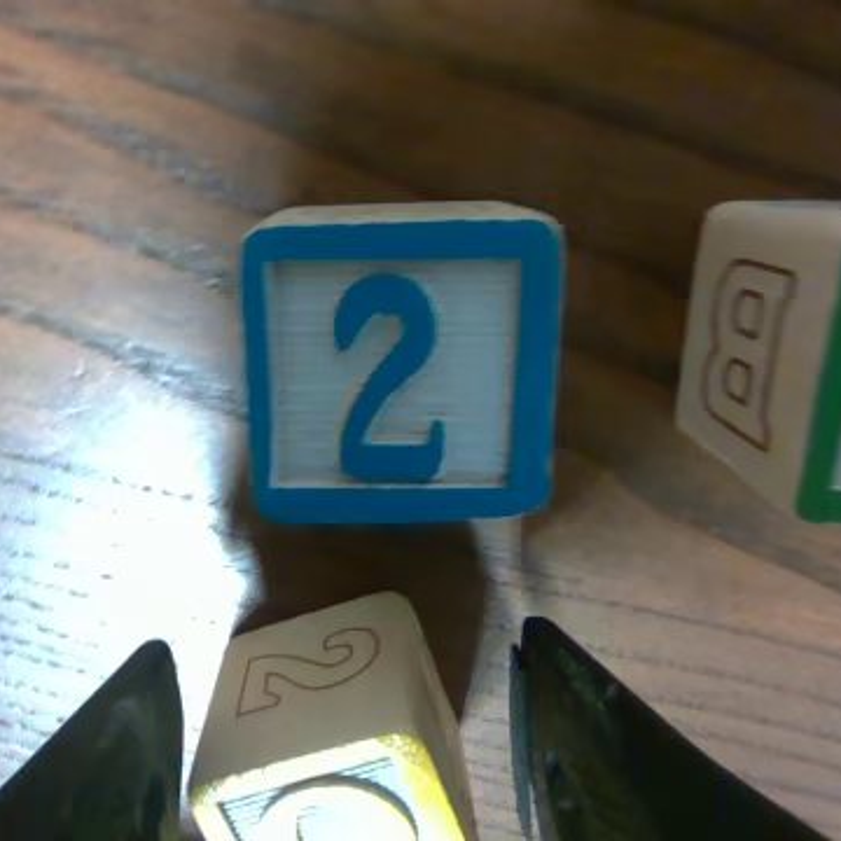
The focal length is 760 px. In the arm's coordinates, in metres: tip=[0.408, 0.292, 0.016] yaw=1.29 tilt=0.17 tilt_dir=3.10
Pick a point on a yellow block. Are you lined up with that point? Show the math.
Yellow block: at (332, 716)
Spot straight below the gripper: (325, 695)
Offset right in the image: about 0.002 m
Offset up in the image: about 0.002 m
Image right, in the arm's axes = (cos(yaw), sin(yaw)) = (cos(1.29), sin(1.29)) = (0.277, 0.961)
Image up, in the arm's axes = (-sin(yaw), cos(yaw)) = (-0.961, 0.277)
Move = offset right * image right + offset up * image up = 0.002 * (0.277, 0.961) + 0.002 * (-0.961, 0.277) = (-0.001, 0.002) m
Target = tip + move = (0.408, 0.292) + (-0.001, 0.002) = (0.407, 0.294) m
Distance to move = sqrt((-0.001)^2 + 0.002^2) = 0.002 m
Lined up (within 0.02 m)? 0.002 < 0.02, so yes
